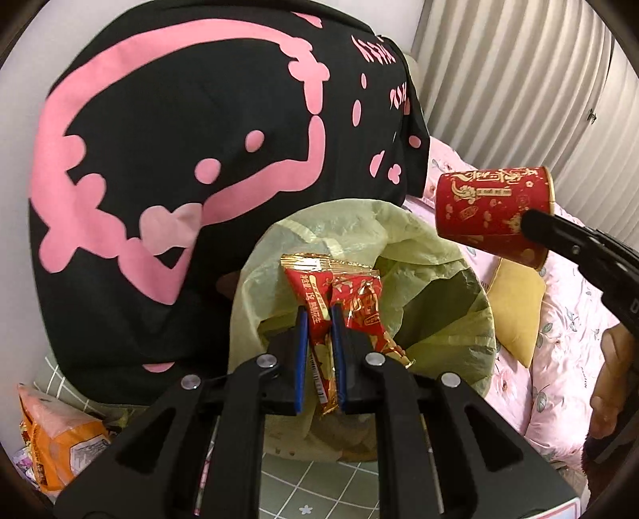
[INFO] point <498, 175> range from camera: 13.1 cm
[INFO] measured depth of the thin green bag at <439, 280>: 23.1 cm
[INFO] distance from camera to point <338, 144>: 31.0 cm
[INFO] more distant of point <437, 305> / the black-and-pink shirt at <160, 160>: Point <437, 305>
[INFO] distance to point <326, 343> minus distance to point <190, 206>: -4.1 cm
